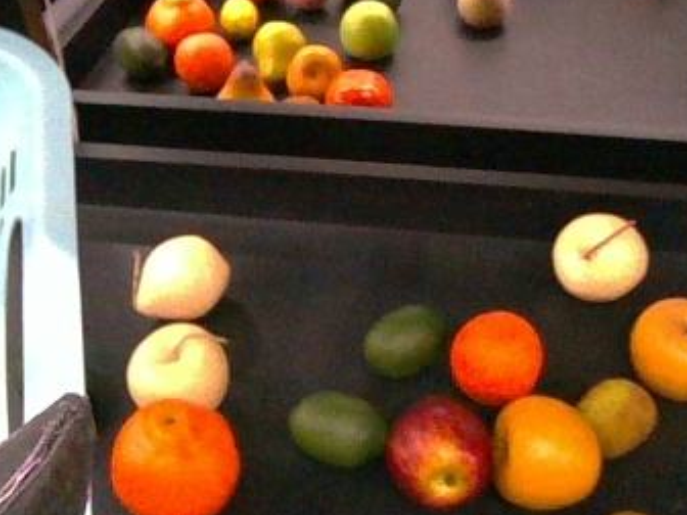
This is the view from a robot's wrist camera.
### What translation vector, in inches, points from the camera to the red apple? Axes: x right, y down, z forward.
(2.6, 6.1, 24.0)

